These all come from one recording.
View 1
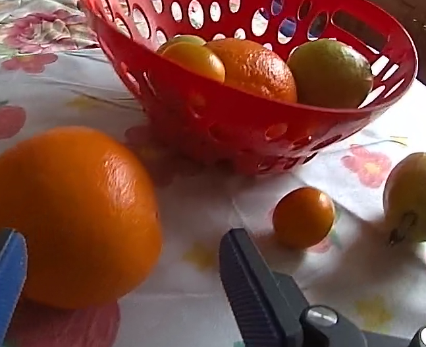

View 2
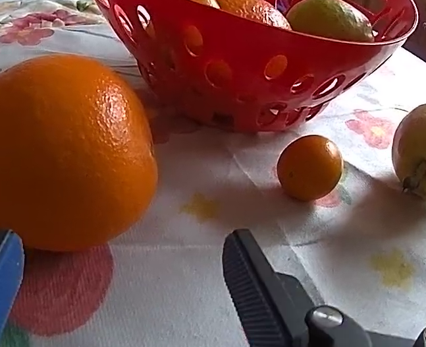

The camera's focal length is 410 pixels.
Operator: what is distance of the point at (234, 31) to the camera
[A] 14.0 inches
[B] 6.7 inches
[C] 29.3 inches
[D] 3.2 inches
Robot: B
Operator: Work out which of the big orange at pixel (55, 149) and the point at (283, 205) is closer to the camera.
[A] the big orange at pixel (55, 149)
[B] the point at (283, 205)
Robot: A
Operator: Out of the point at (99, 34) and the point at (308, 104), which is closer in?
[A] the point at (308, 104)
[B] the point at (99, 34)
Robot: A
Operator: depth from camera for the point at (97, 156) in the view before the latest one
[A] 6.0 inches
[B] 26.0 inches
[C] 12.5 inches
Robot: A
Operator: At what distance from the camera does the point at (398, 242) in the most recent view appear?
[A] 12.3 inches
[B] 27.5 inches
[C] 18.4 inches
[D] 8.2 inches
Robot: D
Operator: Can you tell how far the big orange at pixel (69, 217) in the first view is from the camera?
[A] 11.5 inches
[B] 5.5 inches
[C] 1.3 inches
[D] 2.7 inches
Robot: B
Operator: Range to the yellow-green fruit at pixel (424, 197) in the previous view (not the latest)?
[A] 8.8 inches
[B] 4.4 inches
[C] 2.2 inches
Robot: A
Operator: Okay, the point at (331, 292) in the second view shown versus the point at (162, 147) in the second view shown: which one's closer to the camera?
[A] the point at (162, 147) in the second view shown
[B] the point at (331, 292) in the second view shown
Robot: B
